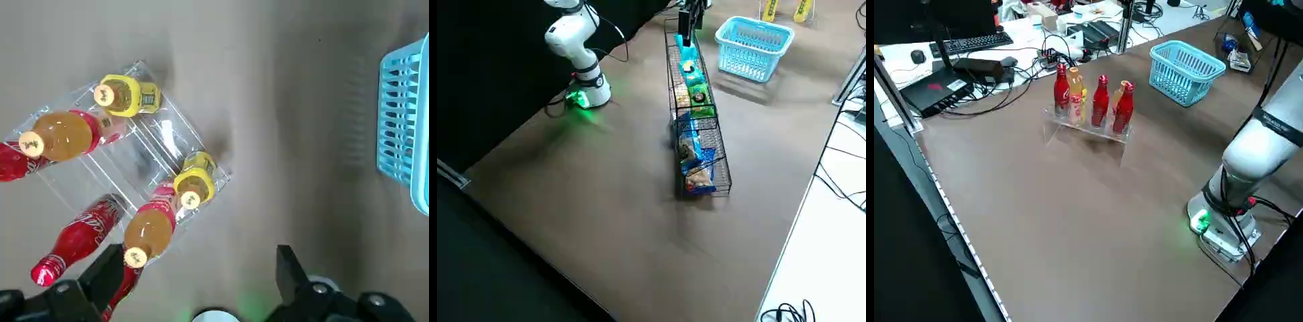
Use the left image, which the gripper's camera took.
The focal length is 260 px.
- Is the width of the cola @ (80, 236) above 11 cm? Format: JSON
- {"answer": false}
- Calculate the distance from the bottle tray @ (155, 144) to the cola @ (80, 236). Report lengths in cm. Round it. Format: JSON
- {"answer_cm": 29}
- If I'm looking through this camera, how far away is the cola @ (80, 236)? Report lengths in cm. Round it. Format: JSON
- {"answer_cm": 33}
